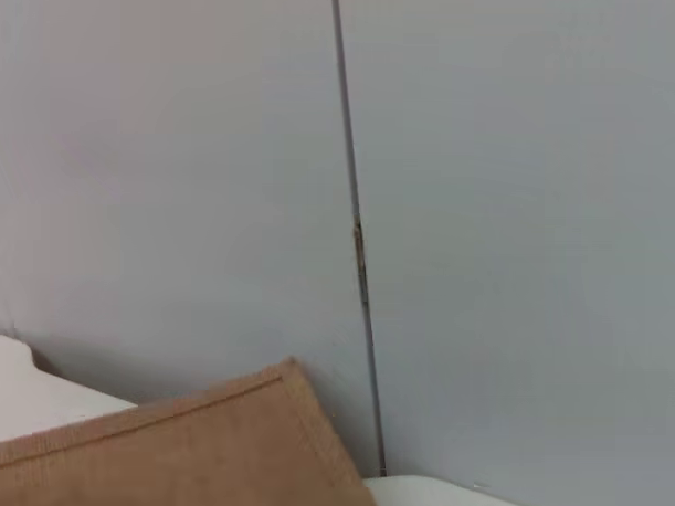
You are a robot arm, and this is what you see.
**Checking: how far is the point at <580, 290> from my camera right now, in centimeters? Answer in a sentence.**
The depth at the point at <580, 290> is 32.4 centimetres.

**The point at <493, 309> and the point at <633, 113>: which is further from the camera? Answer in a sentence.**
Between the point at <493, 309> and the point at <633, 113>, the greater distance from the camera belongs to the point at <493, 309>.

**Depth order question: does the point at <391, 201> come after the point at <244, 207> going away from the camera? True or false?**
false

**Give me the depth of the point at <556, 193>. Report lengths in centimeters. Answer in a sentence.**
The camera sees the point at <556, 193> at a depth of 30.8 centimetres.

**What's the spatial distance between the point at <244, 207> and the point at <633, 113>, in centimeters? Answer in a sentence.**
Measured point to point, the point at <244, 207> and the point at <633, 113> are 22.6 centimetres apart.

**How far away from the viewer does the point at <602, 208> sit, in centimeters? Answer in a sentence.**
The z-distance from the camera to the point at <602, 208> is 30.5 centimetres.

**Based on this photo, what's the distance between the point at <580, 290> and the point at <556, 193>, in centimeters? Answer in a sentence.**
The distance separating the point at <580, 290> and the point at <556, 193> is roughly 5.1 centimetres.

